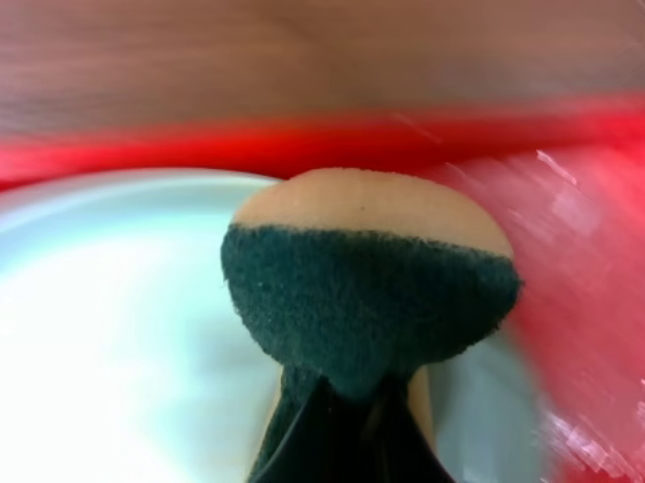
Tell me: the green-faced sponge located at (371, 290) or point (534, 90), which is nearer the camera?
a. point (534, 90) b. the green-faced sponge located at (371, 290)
b.
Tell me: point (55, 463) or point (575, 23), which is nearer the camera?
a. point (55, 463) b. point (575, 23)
a.
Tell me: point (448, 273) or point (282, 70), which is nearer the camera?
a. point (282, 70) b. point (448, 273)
b.
